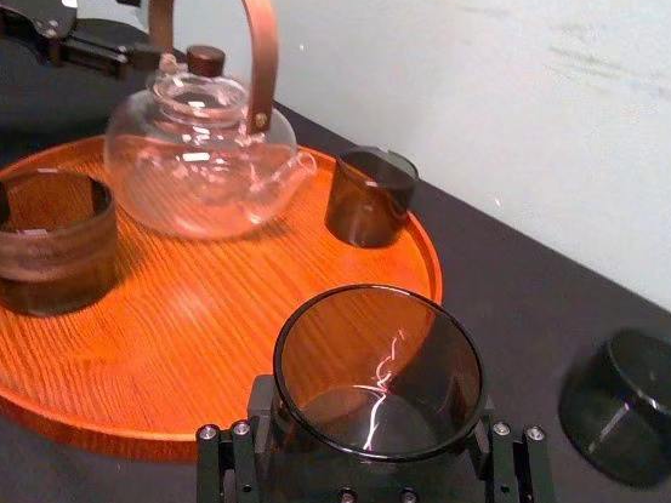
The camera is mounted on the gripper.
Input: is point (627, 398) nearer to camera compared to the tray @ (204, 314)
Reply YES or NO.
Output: YES
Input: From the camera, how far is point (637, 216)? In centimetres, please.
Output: 40 cm
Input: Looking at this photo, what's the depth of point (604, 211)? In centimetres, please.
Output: 42 cm
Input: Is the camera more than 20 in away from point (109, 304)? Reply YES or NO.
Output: NO
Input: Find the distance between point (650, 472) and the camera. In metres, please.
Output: 0.24 m
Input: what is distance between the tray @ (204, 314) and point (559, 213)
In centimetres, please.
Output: 34 cm
